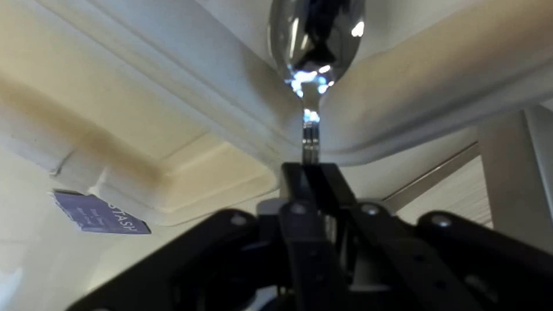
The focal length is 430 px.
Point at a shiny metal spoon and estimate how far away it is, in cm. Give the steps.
Position in the image: (316, 18)
Opposite edges: (270, 51), (356, 51)
Size in pixels = 356 - 270 = 86 px
Real size ~ 3.4 cm
Distance = focal length * real size / size in pixels = 430 * 3.4 / 86 = 17.0 cm
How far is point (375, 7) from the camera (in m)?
0.175
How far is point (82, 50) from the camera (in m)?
0.238
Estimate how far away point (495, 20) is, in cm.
16.0
